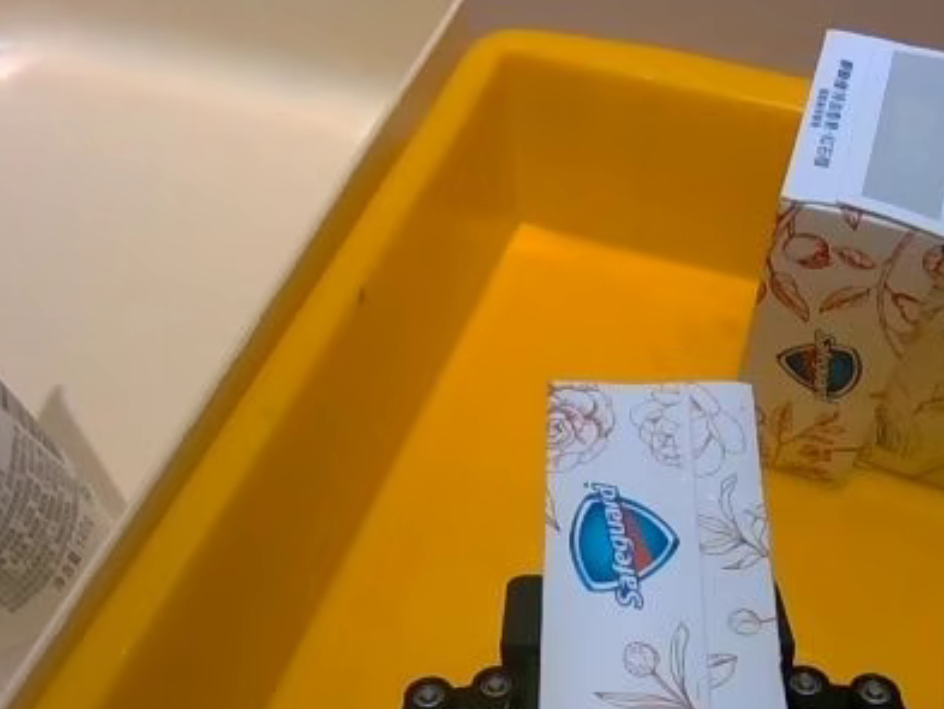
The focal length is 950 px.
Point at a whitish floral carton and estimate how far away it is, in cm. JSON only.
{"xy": [661, 645], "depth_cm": 14.1}
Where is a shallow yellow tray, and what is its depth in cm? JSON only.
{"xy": [570, 219], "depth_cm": 31.3}
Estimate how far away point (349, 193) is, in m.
0.23
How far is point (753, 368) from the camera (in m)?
0.23
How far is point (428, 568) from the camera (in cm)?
25.2
